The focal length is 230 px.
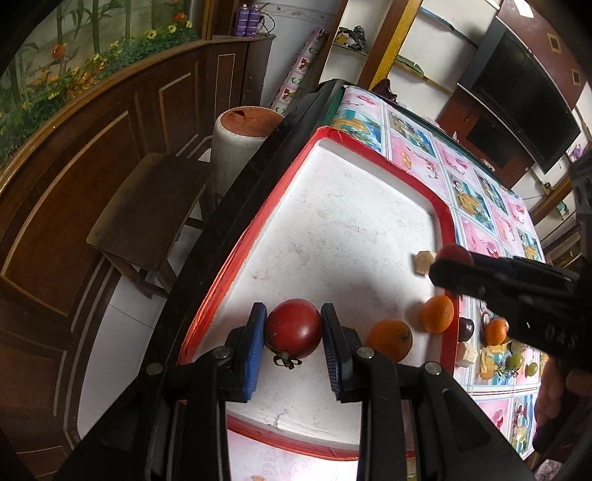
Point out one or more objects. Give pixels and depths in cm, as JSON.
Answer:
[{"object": "white cylinder", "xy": [240, 137], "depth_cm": 60.5}, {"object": "wooden stool", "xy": [148, 218], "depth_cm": 47.5}, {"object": "red tomato", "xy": [293, 327], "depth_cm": 10.0}, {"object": "dark plum", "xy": [464, 329], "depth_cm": 17.4}]

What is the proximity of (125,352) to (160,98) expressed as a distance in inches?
40.27

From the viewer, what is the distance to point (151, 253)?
0.443m

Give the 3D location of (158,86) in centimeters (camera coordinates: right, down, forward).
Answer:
(-52.1, -63.3, 58.9)

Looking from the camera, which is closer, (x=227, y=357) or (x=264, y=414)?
(x=227, y=357)

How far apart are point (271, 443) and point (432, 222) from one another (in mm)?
301

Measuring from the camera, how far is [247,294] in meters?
0.154

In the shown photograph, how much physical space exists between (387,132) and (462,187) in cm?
19.5

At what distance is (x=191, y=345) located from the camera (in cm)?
10.7

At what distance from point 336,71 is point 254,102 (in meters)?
0.612

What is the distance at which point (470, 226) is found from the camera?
11.74 inches

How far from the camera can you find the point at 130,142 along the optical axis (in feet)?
2.010

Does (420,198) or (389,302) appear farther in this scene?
(420,198)

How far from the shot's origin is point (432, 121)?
117.0 centimetres

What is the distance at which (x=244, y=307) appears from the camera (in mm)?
149

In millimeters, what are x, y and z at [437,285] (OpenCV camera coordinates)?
(86, 21, 116)

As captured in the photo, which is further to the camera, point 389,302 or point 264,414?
point 389,302

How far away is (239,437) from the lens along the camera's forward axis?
0.356 ft
